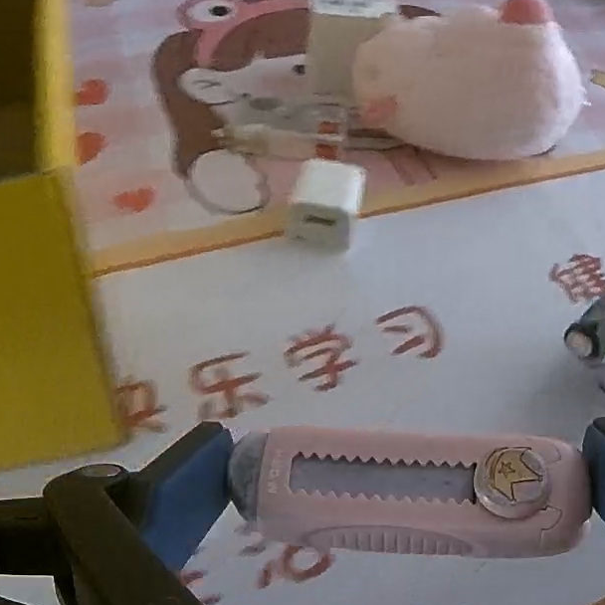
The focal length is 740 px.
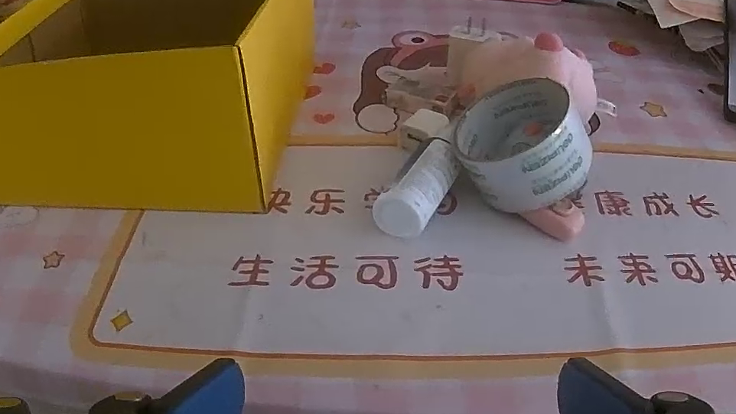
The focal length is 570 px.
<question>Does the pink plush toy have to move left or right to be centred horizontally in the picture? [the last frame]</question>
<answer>left</answer>
